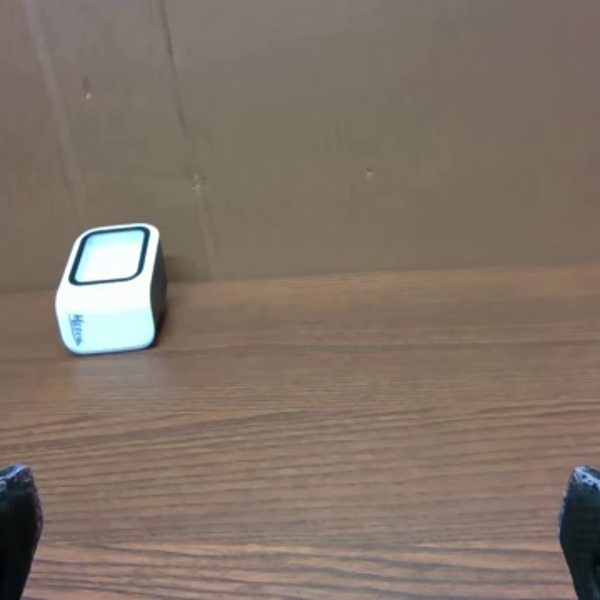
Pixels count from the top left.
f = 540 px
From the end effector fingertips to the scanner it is 440 mm.
